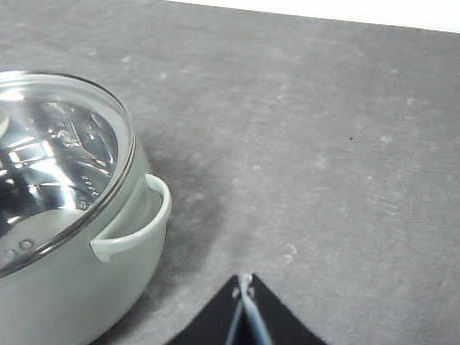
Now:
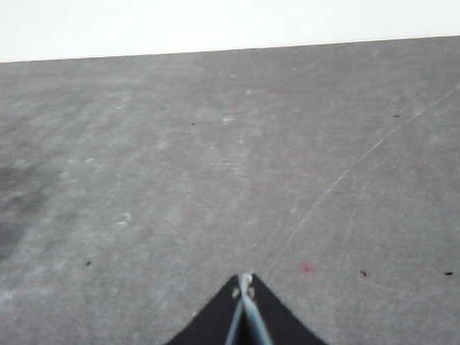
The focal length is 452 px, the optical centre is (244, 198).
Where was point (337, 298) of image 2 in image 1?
out of view
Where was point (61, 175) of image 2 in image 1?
[234, 182]
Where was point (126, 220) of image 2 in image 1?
[292, 254]
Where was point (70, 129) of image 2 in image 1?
[236, 119]
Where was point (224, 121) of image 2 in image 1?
[383, 141]
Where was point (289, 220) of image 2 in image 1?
[439, 294]
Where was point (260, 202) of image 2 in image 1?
[413, 264]
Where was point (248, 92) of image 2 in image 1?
[408, 101]
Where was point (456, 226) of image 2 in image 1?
out of view
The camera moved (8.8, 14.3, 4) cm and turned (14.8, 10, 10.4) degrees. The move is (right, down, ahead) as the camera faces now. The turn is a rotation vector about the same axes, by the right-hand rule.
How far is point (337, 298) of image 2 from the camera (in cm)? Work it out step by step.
Same point in image 1: out of view, so can't triangulate
Depth by eye ≈ 28.2 cm
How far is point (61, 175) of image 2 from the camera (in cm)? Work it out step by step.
Same point in image 1: (234, 182)
Lens distortion: small
Without the rotation = (234, 182) rotated by (-14.8, -10, -10.4) degrees = (161, 311)
Parallax in y = 311 − 175 = 136 px
Pixels from centre = 311 − 198 = 113 px
Depth = (focal length × move down − pixels from centre × move ahead) / parallax = (452 × 14.3 − 113 × 4) / 136 = (6463.6 − 452) / 136 = 6011.6 / 136 = 44.2 cm
